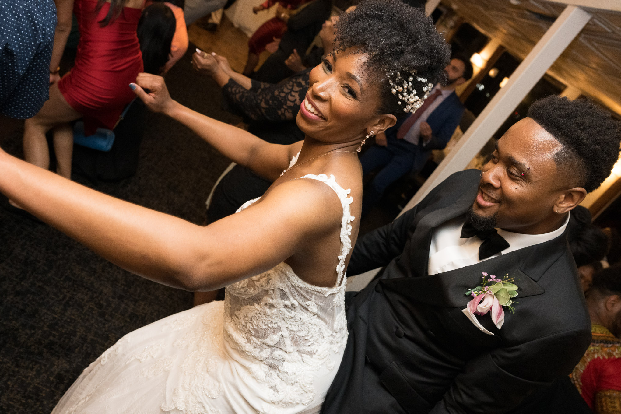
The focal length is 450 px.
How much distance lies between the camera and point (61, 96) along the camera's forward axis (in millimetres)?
2566

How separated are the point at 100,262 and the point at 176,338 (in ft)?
4.86

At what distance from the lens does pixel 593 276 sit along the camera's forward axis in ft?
9.23

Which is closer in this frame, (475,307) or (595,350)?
(475,307)

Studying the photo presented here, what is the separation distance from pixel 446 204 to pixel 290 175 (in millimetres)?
755

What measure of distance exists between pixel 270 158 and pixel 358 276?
161cm

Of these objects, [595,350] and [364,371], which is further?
[595,350]

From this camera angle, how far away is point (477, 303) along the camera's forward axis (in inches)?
53.1

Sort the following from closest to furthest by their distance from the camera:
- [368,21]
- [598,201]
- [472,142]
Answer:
1. [368,21]
2. [472,142]
3. [598,201]

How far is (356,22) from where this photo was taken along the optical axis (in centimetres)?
118

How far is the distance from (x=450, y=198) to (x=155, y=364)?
3.99 feet

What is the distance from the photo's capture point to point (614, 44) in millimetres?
2349

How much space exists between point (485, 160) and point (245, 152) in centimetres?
126

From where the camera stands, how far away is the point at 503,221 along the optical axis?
145cm

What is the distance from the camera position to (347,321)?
1.66 metres

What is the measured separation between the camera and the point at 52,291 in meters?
2.40

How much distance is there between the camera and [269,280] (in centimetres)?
122

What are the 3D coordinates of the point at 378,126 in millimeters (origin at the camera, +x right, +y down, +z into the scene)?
(188, -223, 1254)

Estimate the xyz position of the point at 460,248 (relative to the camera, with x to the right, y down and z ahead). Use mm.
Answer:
(532, 150, 1594)

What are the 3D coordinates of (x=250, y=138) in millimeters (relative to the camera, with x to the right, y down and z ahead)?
(-230, -261, 1724)

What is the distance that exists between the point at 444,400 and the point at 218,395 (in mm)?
732

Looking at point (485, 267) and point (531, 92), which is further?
point (531, 92)

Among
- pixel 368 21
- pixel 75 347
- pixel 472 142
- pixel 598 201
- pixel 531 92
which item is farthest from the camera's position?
pixel 598 201
